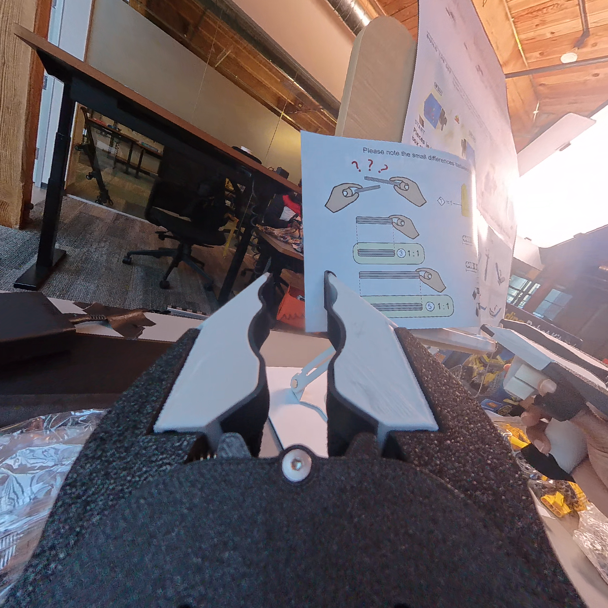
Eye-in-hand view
[request] What's the distance from my viewpoint to the point at (x=536, y=158)?
Options: 22 cm | 85 cm | 44 cm
[reply] 44 cm
[request] Is the point at (x=331, y=437) further away from the camera than the point at (x=588, y=187)?
Options: Yes | No
[reply] No
[request] Which is nearer in depth, the point at (x=181, y=522) or the point at (x=519, y=7)?
Options: the point at (x=181, y=522) | the point at (x=519, y=7)
[reply] the point at (x=181, y=522)
[request] What's the depth to the point at (x=130, y=194)?
Options: 764 cm | 163 cm | 352 cm
[reply] 352 cm
[request] How far off is the point at (x=428, y=325) from whoever took this picture?
Options: 71 cm | 35 cm | 17 cm
[reply] 17 cm
[request] Give the 3D distance separating the point at (x=181, y=522) and the point at (x=130, y=194).
Options: 652 cm | 449 cm
[reply] 449 cm
[request] How far is the point at (x=588, y=187) to the point at (x=331, y=437)?
Options: 244 cm | 124 cm | 63 cm | 481 cm
[reply] 63 cm
